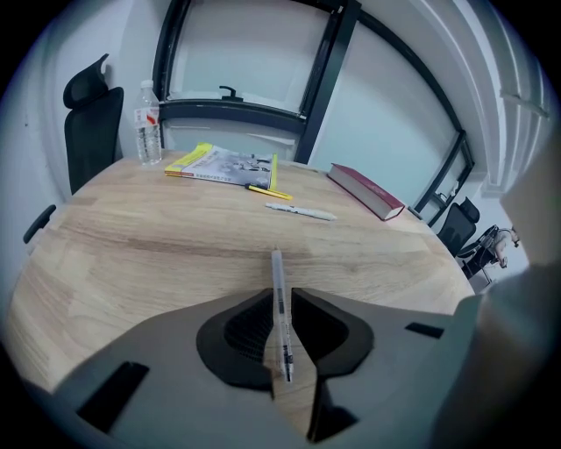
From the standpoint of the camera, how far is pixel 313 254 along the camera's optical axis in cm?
18.3

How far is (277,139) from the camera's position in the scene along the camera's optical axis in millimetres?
743

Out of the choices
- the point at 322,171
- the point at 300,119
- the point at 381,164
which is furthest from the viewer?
the point at 381,164

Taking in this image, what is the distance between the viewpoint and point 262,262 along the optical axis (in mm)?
155

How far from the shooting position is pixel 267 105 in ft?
1.983

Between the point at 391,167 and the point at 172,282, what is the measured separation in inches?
58.47

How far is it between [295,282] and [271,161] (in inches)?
13.97

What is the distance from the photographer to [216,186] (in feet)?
0.825

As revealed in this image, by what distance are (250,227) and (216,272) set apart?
0.081 meters

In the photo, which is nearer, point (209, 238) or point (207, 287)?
point (207, 287)

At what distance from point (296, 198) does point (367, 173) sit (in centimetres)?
103.1

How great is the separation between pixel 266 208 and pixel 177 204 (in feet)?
0.505

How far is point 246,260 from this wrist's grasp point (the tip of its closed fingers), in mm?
65

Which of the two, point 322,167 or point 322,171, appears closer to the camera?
point 322,171

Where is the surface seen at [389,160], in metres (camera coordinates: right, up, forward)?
(0.933, 0.545, 0.885)

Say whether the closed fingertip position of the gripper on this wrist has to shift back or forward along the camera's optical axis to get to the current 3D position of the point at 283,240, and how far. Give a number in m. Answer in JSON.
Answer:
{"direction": "forward", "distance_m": 0.080}

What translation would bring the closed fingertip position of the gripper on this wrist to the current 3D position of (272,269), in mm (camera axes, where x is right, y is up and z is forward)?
(-18, 0, 42)

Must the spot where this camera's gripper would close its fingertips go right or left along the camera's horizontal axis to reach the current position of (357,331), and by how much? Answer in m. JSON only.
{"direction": "right", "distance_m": 0.027}

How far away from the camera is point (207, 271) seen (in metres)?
0.129

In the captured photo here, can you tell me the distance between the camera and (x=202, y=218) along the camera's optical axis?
18.1 centimetres

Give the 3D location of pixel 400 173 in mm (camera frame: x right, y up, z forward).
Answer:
(1139, 489, 966)

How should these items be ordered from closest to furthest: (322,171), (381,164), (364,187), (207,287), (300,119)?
(207,287) < (364,187) < (322,171) < (300,119) < (381,164)

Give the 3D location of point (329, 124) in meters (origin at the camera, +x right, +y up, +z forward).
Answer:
(0.309, 0.639, 0.706)

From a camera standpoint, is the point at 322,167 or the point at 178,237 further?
the point at 322,167

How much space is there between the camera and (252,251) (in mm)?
164

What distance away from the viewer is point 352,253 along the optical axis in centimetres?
20.5

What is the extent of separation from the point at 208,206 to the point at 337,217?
25.6cm
